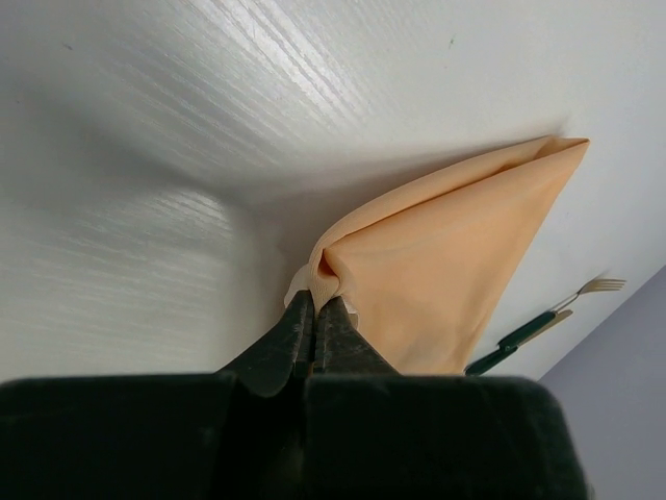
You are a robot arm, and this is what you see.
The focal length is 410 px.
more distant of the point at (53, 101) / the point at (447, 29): the point at (447, 29)
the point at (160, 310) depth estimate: 16.9 centimeters
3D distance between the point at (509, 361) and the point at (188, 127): 51.8 centimeters
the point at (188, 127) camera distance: 12.8 centimeters
